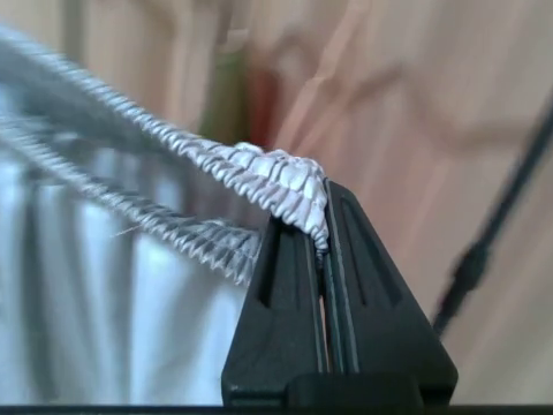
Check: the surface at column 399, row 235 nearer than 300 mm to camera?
No
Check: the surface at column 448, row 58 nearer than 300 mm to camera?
No
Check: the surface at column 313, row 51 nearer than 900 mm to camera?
Yes
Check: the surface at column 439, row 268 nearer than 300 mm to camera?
No
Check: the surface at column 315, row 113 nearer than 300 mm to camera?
No
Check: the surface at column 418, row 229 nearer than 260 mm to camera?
No
